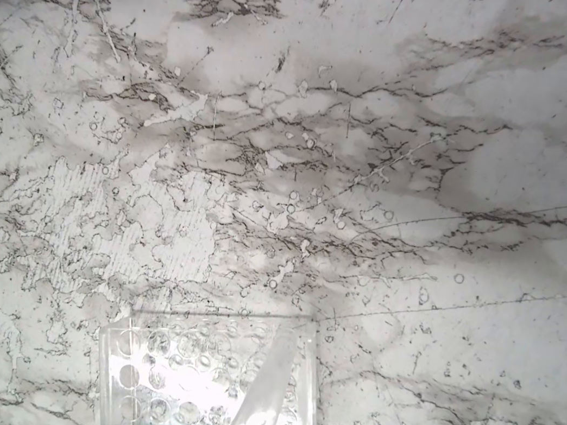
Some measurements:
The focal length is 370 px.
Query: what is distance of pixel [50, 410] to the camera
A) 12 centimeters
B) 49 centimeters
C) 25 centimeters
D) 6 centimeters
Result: C
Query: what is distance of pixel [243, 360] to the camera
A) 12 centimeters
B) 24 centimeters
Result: B
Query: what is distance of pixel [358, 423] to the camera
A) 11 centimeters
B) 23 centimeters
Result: B
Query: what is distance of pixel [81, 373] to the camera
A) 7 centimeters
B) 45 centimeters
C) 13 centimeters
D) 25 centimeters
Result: D
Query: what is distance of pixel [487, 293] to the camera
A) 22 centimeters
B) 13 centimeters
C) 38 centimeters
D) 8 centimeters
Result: A
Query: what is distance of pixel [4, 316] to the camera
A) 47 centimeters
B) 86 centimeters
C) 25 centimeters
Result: C
